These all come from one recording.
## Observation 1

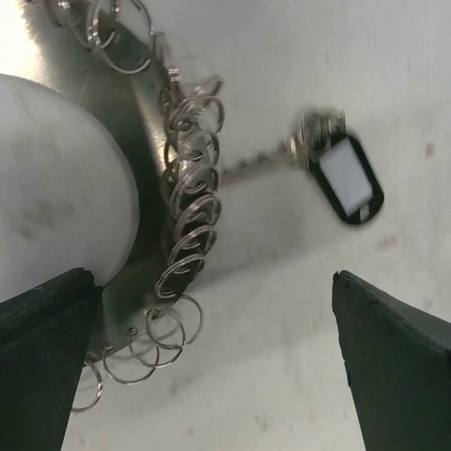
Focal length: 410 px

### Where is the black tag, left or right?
right

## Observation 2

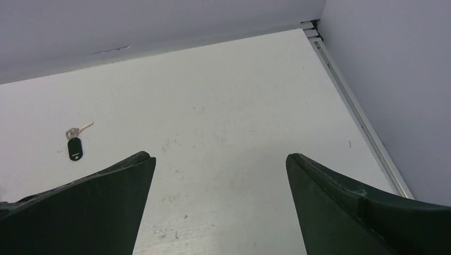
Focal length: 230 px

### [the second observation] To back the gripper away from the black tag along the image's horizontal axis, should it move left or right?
right

